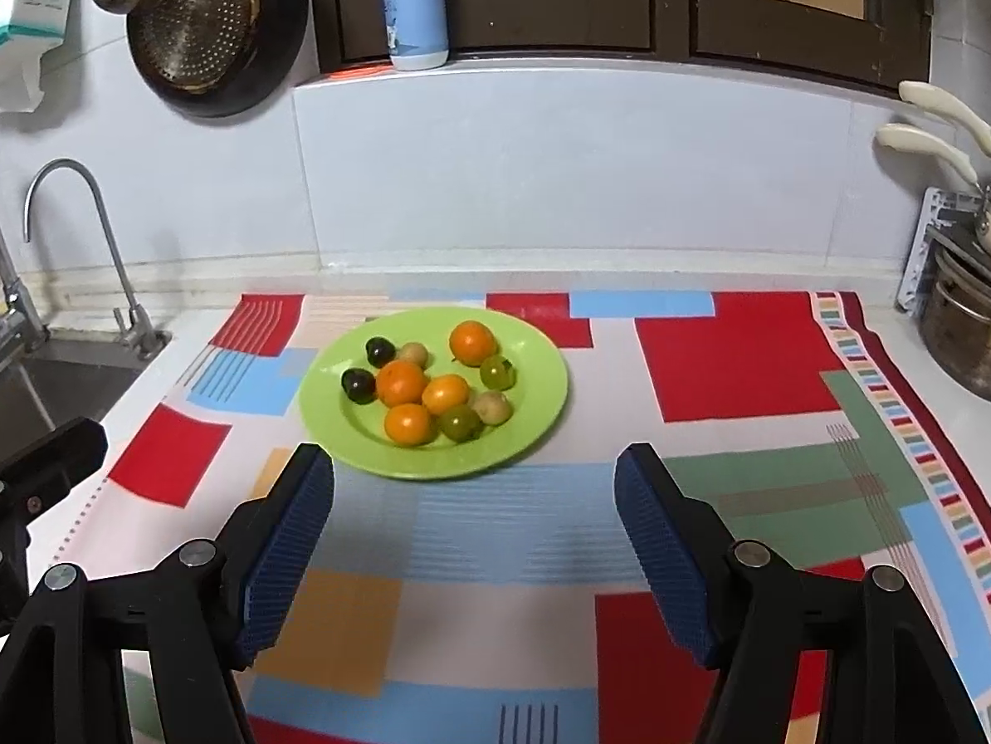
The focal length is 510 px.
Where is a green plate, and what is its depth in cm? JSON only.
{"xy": [349, 428], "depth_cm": 37.5}
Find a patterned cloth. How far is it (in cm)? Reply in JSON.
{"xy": [473, 657], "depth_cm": 22.9}
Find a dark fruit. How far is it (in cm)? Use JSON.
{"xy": [358, 384], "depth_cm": 40.1}
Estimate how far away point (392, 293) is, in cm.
54.3
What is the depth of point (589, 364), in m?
0.45
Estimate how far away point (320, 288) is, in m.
0.56
